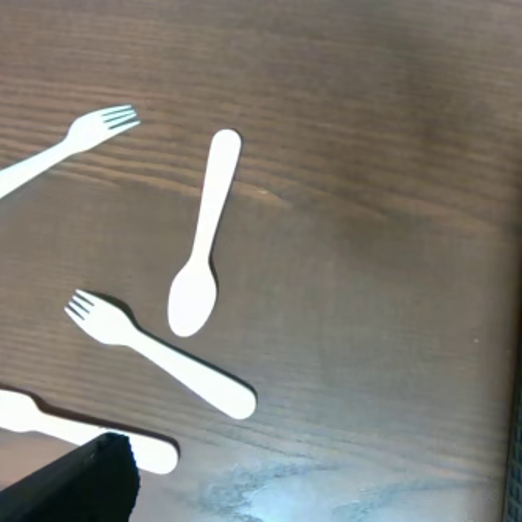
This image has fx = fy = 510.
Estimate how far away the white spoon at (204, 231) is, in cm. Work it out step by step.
Actual size ≈ 16.3 cm
Edges: (185, 337), (223, 129)
Size in the image = √((223 − 185)² + (337 − 129)²) = 211 px
Distance from the camera = focal length × actual size ÷ size in the image = 510 × 16.3 ÷ 211 = 39.4 cm
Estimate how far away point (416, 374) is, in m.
0.37
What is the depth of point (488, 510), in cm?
35.6
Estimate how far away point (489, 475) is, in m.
0.36
